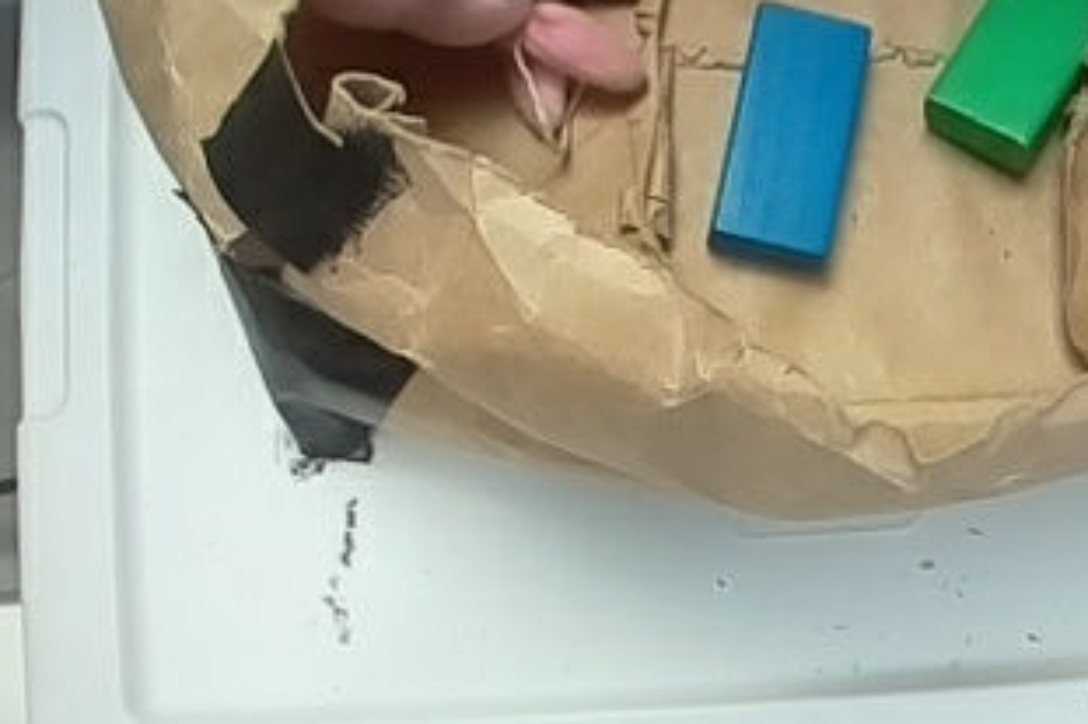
- Estimate the blue block at <792, 134>'s real width, not how big it looks in the image.
(A) 4.5 cm
(B) 2.9 cm
- (B) 2.9 cm
- Longest side of the blue block at <792, 134> — how long?
(A) 20.1 cm
(B) 6.3 cm
(C) 11.3 cm
(D) 3.5 cm
- (B) 6.3 cm
- What's the distance from my viewpoint to the green block at <1012, 75>?
(A) 294.6 cm
(B) 61.4 cm
(C) 134.5 cm
(D) 28.1 cm
- (D) 28.1 cm
